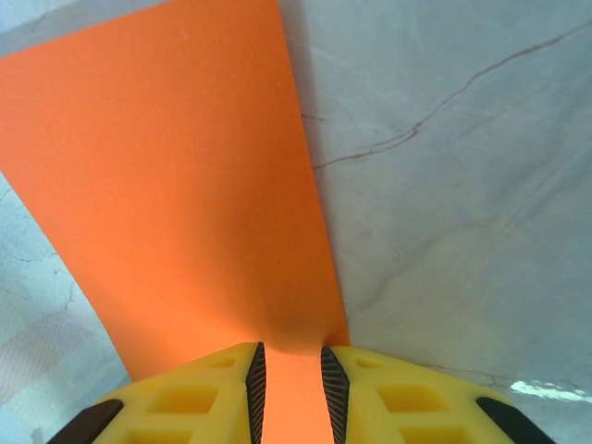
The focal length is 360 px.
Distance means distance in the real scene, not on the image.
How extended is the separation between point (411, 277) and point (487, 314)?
0.049 ft

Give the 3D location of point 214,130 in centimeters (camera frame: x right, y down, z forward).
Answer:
(-1.6, -1.9, 7.3)

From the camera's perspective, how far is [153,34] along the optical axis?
6.9 cm

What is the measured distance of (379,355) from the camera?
80 mm

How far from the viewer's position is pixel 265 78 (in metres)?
0.064

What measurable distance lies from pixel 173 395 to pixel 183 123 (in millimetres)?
54

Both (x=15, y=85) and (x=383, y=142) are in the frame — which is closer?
(x=383, y=142)

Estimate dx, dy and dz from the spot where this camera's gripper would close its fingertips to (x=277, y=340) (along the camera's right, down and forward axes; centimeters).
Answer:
(-0.5, -0.4, 0.2)

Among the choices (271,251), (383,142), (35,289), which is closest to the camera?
(383,142)

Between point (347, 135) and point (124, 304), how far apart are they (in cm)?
9.7

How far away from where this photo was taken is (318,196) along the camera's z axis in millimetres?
71

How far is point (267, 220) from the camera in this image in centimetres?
7.8

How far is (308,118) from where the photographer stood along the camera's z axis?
0.065m

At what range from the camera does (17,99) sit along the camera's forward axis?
0.092m

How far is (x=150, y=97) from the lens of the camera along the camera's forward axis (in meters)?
0.076

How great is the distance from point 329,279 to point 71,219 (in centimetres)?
8.2

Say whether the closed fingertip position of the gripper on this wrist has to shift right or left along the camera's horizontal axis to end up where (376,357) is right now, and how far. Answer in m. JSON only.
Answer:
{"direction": "right", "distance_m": 0.017}

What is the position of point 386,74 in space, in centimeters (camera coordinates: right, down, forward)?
(1.5, -2.3, 5.6)

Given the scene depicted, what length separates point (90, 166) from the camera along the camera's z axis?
0.308 ft

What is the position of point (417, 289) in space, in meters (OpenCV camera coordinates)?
(0.025, 0.013, 0.071)

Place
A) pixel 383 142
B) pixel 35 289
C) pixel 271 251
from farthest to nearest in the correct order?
pixel 35 289 → pixel 271 251 → pixel 383 142

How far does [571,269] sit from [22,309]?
203 millimetres

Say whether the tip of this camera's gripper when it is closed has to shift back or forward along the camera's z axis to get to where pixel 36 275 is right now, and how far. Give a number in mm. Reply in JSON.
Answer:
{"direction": "forward", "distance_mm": 50}

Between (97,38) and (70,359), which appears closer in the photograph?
(97,38)

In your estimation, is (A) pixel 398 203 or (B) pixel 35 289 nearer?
(A) pixel 398 203

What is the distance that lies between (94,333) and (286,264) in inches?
4.12

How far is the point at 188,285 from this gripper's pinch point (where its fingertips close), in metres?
0.036
